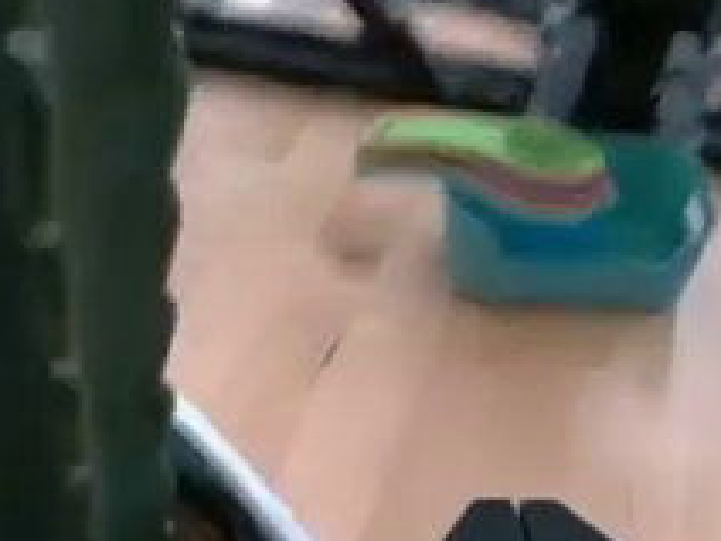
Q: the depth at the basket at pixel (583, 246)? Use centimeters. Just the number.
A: 60.4
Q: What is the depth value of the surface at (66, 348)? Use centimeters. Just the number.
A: 19.1
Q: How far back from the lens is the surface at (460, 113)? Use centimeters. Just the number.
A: 81.0
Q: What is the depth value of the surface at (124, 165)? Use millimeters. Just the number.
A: 205
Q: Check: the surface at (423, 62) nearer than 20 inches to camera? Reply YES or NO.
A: NO
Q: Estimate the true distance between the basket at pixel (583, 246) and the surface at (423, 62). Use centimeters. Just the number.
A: 25.4
